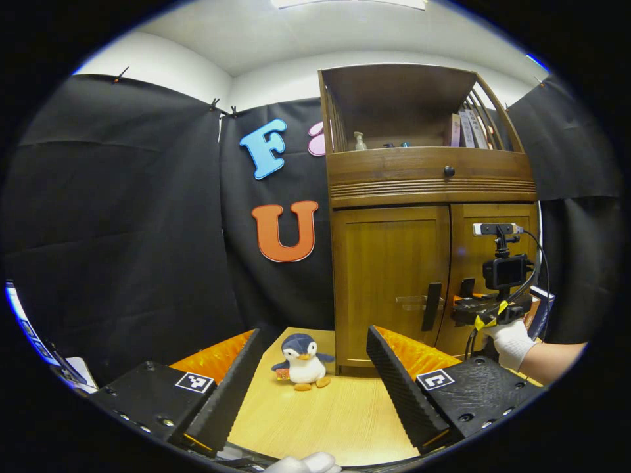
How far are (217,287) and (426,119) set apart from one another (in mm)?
1211

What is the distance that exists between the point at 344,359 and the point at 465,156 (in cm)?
68.3

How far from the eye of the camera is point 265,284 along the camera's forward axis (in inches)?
37.34

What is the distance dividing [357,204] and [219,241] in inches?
26.16

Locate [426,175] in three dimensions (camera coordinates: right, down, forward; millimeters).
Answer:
(240, -150, 391)

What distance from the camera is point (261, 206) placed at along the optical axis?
0.93 metres

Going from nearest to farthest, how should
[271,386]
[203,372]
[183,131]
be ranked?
[203,372]
[271,386]
[183,131]

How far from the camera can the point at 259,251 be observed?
0.94m

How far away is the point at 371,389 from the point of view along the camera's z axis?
45.2 centimetres

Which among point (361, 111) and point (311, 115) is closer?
point (361, 111)

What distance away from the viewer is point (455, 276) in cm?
39.4

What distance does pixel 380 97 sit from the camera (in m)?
0.61

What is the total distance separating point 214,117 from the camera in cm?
80.8

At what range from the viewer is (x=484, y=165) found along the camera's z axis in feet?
1.11

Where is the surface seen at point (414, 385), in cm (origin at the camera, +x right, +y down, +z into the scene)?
(4.4, 7.6, 6.3)

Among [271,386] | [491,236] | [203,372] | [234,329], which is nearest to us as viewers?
[203,372]

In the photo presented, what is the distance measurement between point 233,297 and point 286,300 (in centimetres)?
24.9

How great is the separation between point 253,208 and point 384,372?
934mm

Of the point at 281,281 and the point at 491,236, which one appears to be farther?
the point at 281,281

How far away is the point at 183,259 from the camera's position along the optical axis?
27.05 inches

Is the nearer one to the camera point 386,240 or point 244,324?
point 386,240

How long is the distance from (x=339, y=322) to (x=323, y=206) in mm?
563

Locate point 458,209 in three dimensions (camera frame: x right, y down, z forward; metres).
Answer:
(0.310, -0.067, 0.377)
